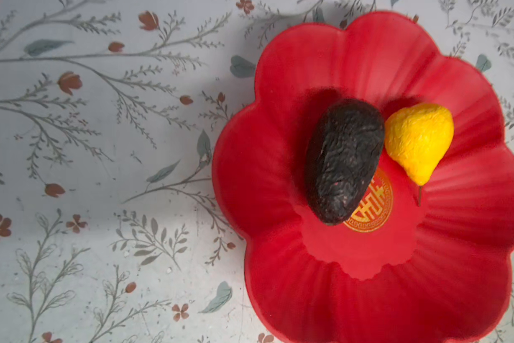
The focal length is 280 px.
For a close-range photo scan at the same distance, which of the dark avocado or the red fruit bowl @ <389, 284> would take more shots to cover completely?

the red fruit bowl

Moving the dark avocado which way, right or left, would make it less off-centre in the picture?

left

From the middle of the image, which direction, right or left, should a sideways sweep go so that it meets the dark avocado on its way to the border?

right

